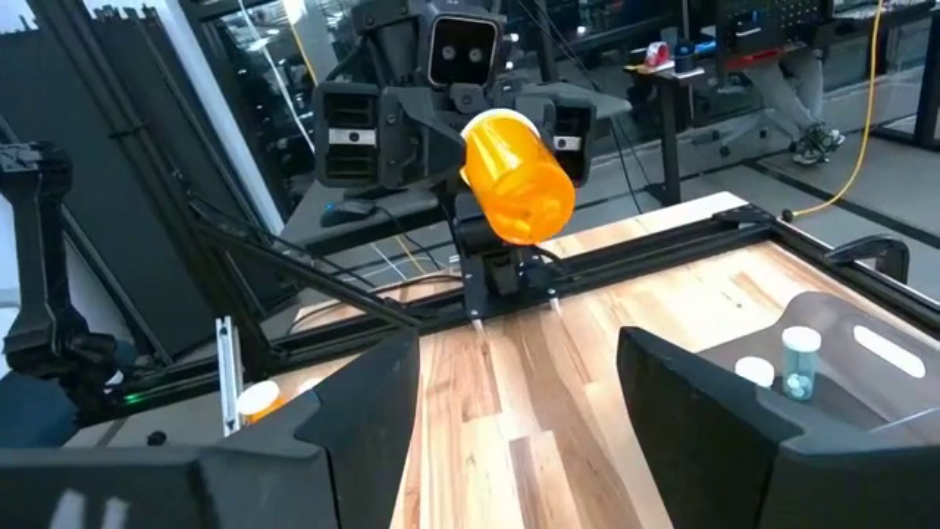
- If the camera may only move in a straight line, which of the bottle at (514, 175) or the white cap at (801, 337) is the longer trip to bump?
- The white cap.
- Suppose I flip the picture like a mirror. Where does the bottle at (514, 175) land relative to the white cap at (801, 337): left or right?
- Right.
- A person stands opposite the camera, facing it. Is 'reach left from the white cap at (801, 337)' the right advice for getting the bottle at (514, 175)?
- No.
